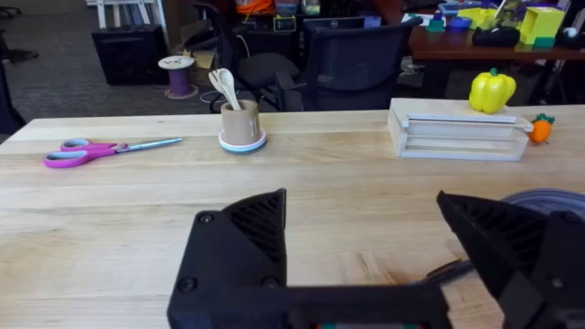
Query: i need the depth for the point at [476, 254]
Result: ~14.0cm
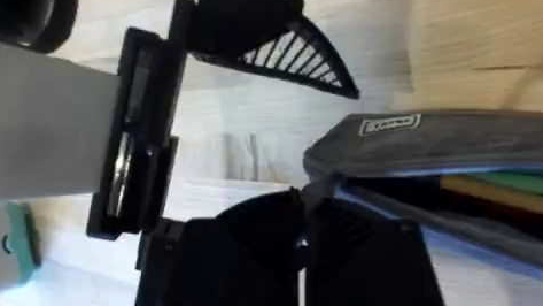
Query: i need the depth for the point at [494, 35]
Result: ~28.9cm
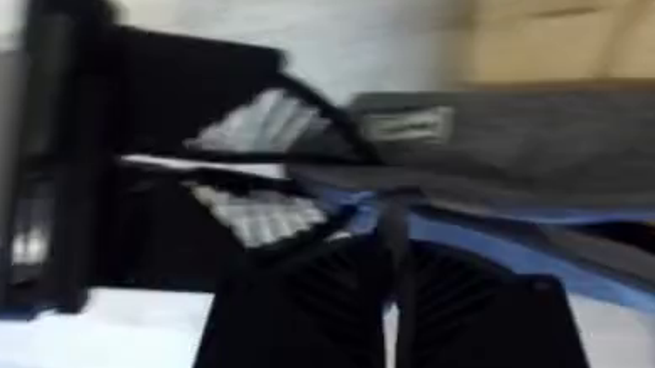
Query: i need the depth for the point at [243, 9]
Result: ~38.9cm
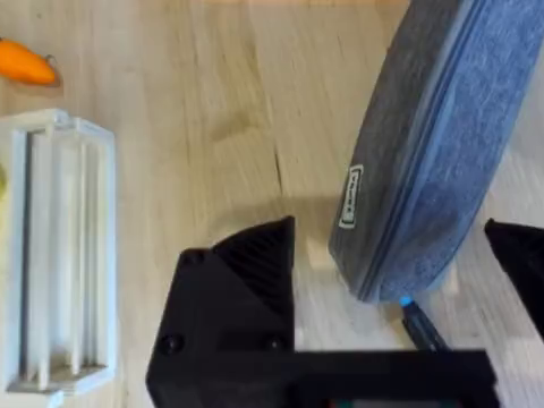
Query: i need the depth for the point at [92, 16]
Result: ~35.3cm
